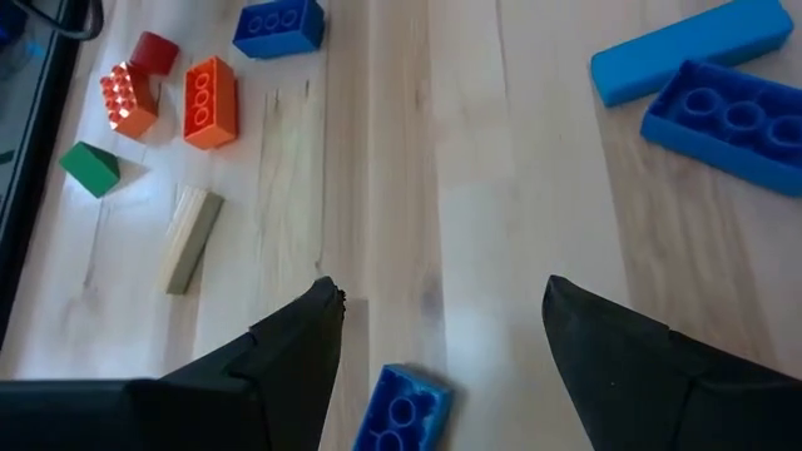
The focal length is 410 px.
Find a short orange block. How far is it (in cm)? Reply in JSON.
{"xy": [209, 88], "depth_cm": 30.5}
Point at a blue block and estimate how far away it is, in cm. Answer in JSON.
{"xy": [410, 401], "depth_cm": 18.3}
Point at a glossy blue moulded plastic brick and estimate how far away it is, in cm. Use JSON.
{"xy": [280, 26], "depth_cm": 29.2}
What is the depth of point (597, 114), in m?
0.208
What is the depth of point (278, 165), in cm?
28.3
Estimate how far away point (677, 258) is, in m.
0.177
